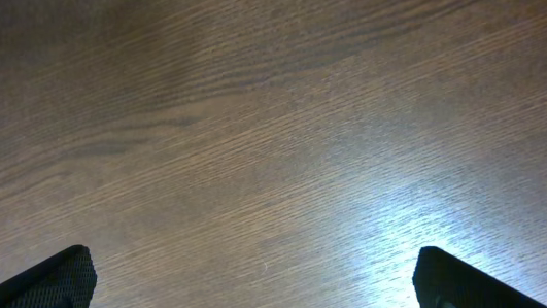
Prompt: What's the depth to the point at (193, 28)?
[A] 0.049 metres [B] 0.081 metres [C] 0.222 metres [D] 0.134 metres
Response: [C] 0.222 metres

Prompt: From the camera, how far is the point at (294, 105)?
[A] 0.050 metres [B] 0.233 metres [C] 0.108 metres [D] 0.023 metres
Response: [B] 0.233 metres

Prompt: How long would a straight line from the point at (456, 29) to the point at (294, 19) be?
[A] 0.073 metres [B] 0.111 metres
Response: [B] 0.111 metres

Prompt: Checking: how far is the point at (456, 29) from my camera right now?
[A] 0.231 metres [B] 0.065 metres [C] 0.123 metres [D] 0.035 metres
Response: [A] 0.231 metres

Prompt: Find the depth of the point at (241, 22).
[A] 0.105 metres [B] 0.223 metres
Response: [B] 0.223 metres

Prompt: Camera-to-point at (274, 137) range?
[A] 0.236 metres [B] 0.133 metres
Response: [A] 0.236 metres

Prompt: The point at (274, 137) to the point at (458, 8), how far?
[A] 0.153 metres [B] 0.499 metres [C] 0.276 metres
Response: [A] 0.153 metres

